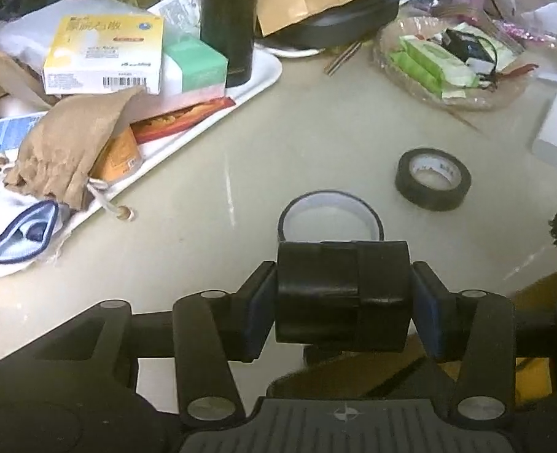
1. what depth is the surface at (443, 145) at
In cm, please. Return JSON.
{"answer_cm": 47.6}
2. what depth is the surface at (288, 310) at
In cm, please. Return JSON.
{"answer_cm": 12.6}
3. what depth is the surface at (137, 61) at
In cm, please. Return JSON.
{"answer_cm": 37.9}
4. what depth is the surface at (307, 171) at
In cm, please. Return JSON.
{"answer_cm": 43.7}
